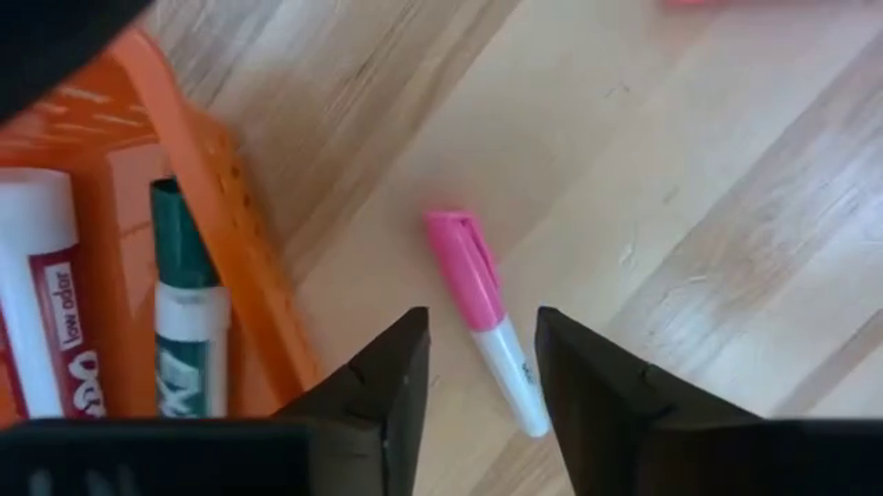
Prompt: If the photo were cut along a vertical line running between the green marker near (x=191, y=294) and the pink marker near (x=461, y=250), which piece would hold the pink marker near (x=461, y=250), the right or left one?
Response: right

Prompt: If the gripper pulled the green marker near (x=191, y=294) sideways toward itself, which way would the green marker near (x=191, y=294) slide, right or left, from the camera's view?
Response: right

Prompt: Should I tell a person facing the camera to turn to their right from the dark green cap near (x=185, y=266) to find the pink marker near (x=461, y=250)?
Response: no

